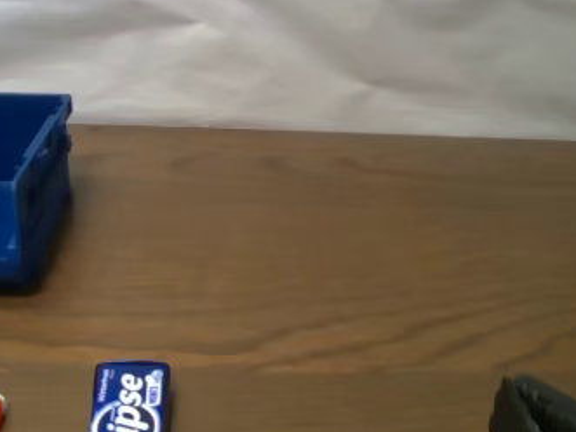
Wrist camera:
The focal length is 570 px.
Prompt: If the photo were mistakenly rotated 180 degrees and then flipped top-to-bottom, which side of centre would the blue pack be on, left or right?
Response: right

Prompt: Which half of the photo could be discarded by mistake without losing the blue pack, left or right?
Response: right

